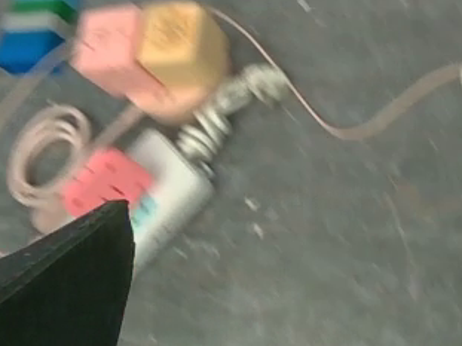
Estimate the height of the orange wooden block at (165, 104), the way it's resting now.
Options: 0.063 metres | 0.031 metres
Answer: 0.031 metres
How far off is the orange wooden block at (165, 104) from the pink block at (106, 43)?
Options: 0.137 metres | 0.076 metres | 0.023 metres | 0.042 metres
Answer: 0.076 metres
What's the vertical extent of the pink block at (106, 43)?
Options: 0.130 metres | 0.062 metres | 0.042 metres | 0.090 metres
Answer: 0.090 metres
